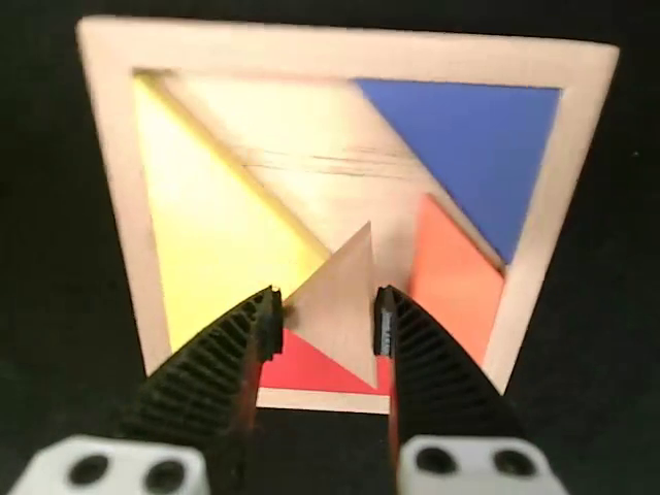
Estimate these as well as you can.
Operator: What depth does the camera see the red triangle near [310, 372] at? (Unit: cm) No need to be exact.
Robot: 16 centimeters
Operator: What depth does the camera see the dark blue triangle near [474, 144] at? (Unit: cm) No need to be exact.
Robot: 12 centimeters
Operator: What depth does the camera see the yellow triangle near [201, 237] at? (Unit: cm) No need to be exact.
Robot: 13 centimeters
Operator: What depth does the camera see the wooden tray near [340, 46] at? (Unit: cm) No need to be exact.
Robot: 11 centimeters
